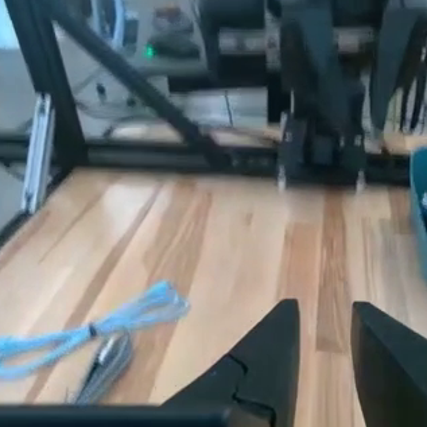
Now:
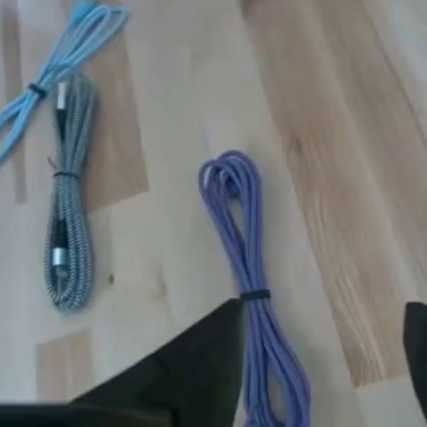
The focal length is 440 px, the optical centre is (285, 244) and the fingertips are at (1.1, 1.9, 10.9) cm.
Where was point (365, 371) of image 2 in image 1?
out of view
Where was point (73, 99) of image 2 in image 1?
[112, 357]
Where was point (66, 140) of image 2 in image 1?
[88, 387]
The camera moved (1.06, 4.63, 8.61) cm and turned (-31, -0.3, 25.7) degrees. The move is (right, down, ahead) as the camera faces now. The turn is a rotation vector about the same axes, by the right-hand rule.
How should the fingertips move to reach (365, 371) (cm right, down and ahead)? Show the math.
Same point in image 1: out of view, so can't triangulate
Depth ≈ 21.0 cm
Right of the camera = (x - centre x) * depth / focal length = (365 - 285) * 21.0 / 440 = 3.8 cm
Down from the camera = (y - centre y) * depth / focal length = (371 - 244) * 21.0 / 440 = 6.1 cm
Offset = (right, down, depth) - fingertips = (3.8, 6.1, 21.0) - (1.1, 1.9, 10.9) = (2.7, 4.2, 10.1) cm
Would closing now pinch that exact spot? no
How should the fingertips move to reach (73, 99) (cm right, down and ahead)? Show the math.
Same point in image 1: (112, 357)
Lens distortion: small
With the camera's turn undone = (112, 357) rotated by (31, 0.3, -25.7) degrees = (132, 184)
Shift in y = 184 - 99 = 85 px
Pixels from centre = 184 - 244 = -60 px
Depth = (focal length * move down - pixels from centre * move ahead) / shift = (440 * 4.63 - (-60) * 8.61) / 85 = (2037.2 - (-516.6)) / 85 = 2553.8 / 85 = 30.0 cm
Right of the camera = (x - centre x) * depth / focal length = (73 - 285) * 30.0 / 440 = -14.5 cm
Down from the camera = (y - centre y) * depth / focal length = (99 - 244) * 30.0 / 440 = -9.9 cm
Offset = (right, down, depth) - fingertips = (-14.5, -9.9, 30.0) - (1.1, 1.9, 10.9) = (-15.6, -11.8, 19.1) cm
Would closing now pinch that exact spot? no
